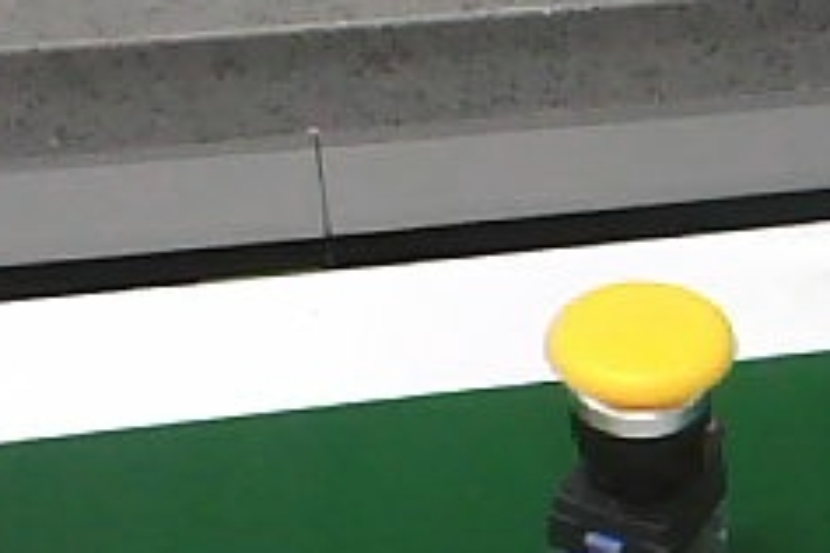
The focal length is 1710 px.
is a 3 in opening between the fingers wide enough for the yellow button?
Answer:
yep
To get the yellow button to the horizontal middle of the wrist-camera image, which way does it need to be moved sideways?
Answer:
left
